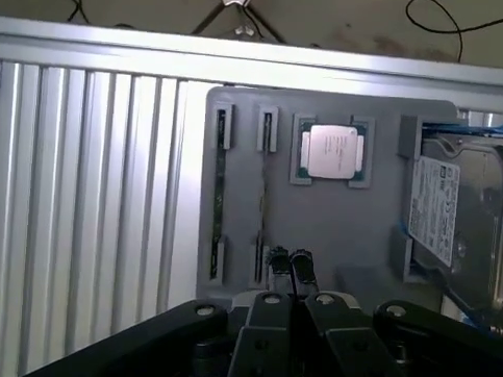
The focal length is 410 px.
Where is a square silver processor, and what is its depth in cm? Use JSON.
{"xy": [332, 148], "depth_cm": 32.3}
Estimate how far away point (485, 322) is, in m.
0.205
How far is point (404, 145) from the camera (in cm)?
32.1
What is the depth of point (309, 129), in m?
0.326
